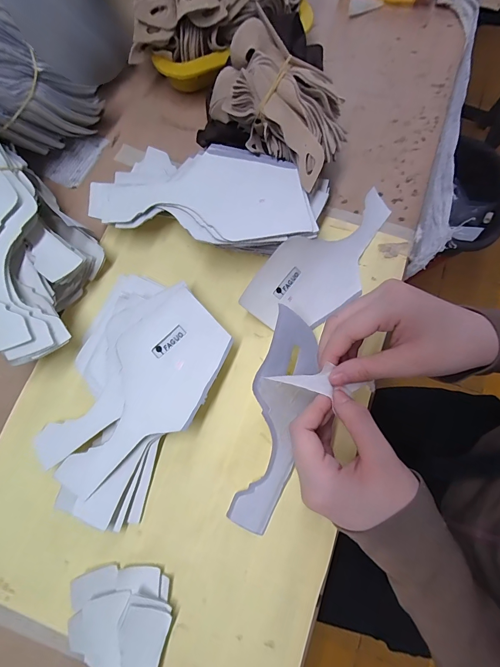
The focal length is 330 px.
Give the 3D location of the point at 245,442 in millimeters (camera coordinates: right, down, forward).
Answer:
(-4, 102, 305)

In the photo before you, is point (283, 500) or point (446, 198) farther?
point (446, 198)

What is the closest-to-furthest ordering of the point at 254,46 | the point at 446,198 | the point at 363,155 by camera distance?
the point at 254,46
the point at 363,155
the point at 446,198

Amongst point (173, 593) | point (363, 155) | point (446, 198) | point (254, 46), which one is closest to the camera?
point (173, 593)

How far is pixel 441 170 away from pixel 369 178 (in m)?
0.304

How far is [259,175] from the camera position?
1.060 ft

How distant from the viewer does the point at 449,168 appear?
22.22 inches

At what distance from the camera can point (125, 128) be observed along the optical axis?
15.05 inches

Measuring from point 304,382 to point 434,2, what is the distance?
0.535m

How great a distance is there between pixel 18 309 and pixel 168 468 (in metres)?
0.190

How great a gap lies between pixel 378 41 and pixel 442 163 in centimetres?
23.6

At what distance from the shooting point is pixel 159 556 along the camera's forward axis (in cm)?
28.3

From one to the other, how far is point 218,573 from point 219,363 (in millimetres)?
178

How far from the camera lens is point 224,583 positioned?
27.6 cm

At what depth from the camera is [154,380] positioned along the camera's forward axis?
0.962ft

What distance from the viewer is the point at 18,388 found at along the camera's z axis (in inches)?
12.23

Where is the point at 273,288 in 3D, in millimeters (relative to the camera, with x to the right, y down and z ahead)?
(23, -44, 321)

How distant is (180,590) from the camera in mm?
277

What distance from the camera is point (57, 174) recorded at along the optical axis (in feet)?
1.222

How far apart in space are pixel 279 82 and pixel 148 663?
1.632 feet

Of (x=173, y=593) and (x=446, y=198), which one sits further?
(x=446, y=198)

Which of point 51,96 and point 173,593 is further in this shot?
point 51,96

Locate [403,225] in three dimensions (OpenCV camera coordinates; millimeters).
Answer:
(168, -118, 359)
